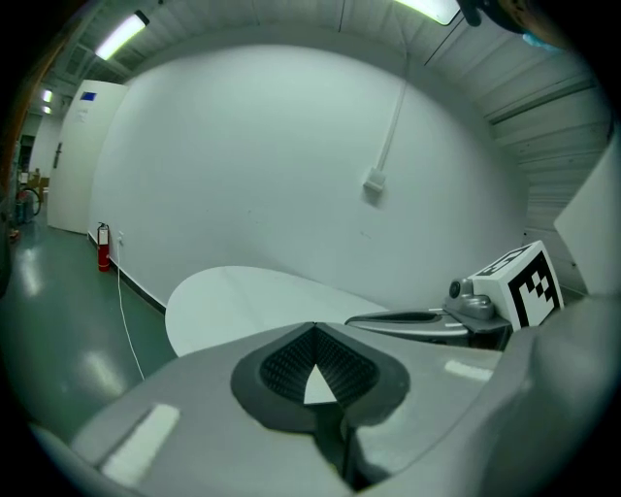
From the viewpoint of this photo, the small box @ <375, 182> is 0.622 m away.
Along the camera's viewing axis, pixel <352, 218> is 0.695 m out.
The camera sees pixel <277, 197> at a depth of 0.674 m.
